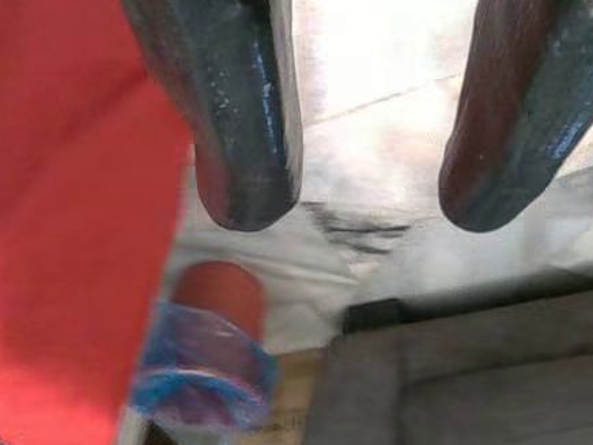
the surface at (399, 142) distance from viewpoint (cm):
84.3
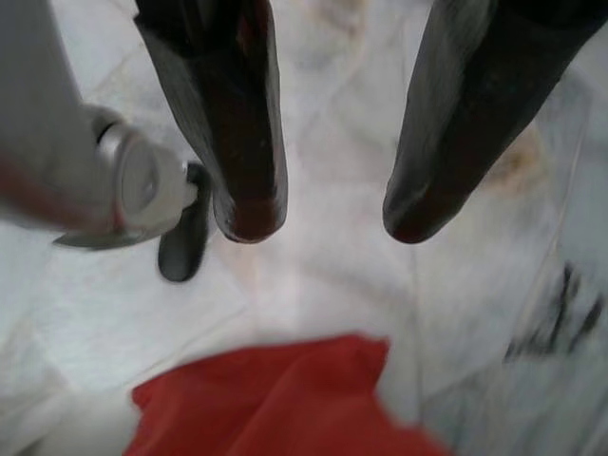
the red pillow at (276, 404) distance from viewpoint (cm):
35.6
